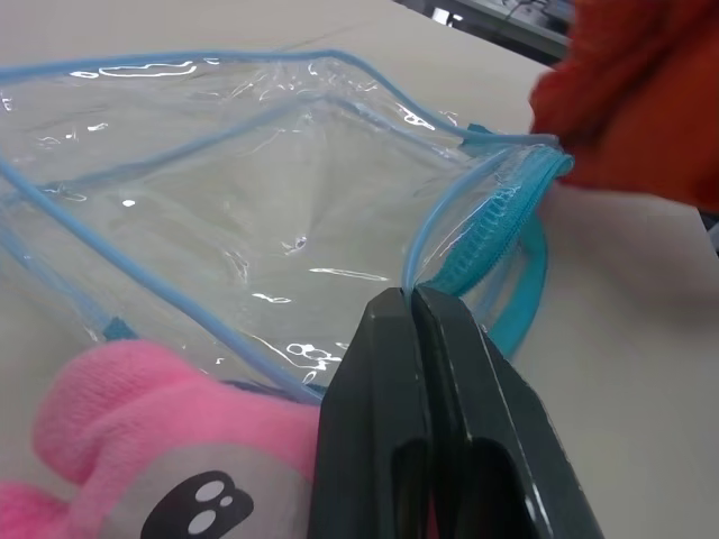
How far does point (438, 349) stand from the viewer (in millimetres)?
68

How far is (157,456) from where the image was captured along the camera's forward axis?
0.230 feet

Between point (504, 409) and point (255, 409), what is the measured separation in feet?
0.136

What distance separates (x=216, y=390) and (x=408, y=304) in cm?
3.9

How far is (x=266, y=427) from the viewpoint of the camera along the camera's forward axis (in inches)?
2.87

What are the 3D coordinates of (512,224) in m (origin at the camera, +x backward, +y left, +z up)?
(-0.107, -0.037, 0.011)

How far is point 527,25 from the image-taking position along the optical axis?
3.054 ft

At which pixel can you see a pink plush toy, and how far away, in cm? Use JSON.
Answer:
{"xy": [145, 426], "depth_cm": 7.4}

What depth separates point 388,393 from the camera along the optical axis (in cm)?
5.9

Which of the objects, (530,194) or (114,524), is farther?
(530,194)

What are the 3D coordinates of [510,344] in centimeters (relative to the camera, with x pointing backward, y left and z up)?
(-18.1, -6.2, -3.0)

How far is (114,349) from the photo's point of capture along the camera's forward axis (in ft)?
0.283

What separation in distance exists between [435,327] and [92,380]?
63 millimetres

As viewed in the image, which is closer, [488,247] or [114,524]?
[114,524]

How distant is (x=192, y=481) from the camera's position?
0.067 metres

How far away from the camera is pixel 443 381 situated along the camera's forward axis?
0.064 m

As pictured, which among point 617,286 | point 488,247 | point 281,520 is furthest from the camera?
point 617,286

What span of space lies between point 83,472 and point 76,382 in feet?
0.053
